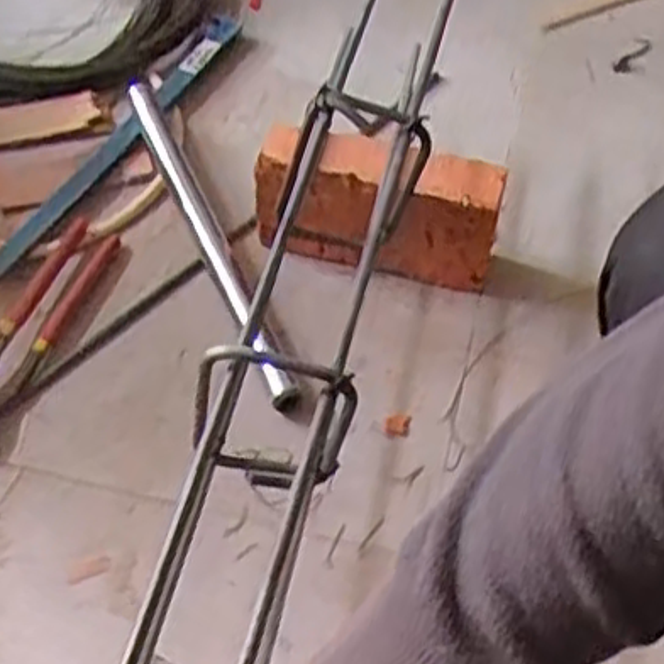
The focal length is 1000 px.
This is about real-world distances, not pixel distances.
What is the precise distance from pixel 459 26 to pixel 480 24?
2.1cm

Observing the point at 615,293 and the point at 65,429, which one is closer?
the point at 615,293

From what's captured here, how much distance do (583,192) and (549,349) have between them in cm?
18.2

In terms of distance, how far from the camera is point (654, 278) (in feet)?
1.16

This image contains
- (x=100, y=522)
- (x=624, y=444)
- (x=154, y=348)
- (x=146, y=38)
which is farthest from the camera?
(x=146, y=38)

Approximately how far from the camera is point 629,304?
0.37 meters

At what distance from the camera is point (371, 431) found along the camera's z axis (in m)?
0.72

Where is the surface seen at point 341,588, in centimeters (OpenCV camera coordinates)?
(0.6, 16.8, 65.5)

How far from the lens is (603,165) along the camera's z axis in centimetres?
89.4

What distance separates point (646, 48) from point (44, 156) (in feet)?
1.87

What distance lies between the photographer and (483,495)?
298 mm

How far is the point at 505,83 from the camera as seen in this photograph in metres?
0.95

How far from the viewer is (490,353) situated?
761 mm

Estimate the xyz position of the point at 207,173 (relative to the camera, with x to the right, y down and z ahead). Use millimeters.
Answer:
(-107, -136, 862)

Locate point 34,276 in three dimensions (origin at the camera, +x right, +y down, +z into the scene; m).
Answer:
(-0.238, -0.044, 0.797)

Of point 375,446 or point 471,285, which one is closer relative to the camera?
point 375,446

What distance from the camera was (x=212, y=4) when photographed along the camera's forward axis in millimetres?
1007

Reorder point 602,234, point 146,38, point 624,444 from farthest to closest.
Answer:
1. point 146,38
2. point 602,234
3. point 624,444

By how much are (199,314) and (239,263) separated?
2.44 inches

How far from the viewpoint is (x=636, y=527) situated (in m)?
0.27

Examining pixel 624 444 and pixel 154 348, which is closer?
pixel 624 444

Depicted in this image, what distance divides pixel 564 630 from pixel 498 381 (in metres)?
0.48

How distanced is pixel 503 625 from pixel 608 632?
29 millimetres
